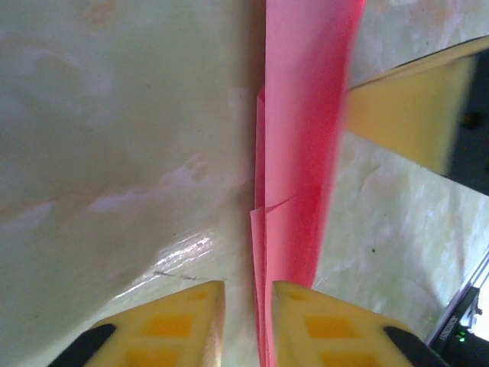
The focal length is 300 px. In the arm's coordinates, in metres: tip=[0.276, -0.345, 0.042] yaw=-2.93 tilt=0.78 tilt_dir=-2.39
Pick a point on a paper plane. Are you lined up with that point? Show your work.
Paper plane: pixel (302, 115)
Going straight down, the gripper lands at: (201, 251)
Error right in the picture: about 0.054 m
Error up in the picture: about 0.055 m
Picture right, in the arm's axes = (cos(yaw), sin(yaw)) = (cos(-2.93), sin(-2.93)) = (-0.978, -0.210)
Picture up, in the arm's axes = (-sin(yaw), cos(yaw)) = (0.210, -0.978)
Move = error right * picture right + error up * picture up = 0.054 * (-0.978, -0.210) + 0.055 * (0.210, -0.978) = (-0.041, -0.065) m
Target = tip + move = (0.276, -0.345) + (-0.041, -0.065) = (0.235, -0.410) m
Length of the move = sqrt((-0.041)^2 + (-0.065)^2) = 0.077 m
Lined up (within 0.02 m)? 0.077 >= 0.02, so no
